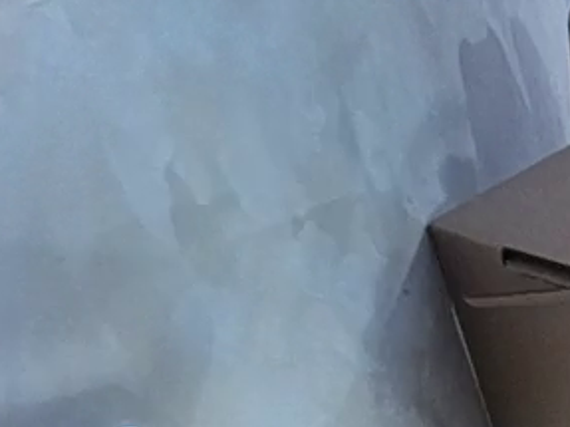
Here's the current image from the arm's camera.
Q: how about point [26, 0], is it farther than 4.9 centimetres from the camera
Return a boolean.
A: true
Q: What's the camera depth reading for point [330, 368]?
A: roughly 14.7 centimetres
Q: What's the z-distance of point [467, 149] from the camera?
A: roughly 23.8 centimetres
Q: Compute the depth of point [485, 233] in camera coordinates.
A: roughly 18.0 centimetres
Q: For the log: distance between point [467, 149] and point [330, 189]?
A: roughly 9.8 centimetres
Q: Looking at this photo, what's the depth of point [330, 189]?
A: roughly 15.8 centimetres
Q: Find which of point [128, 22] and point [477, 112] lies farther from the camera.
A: point [477, 112]
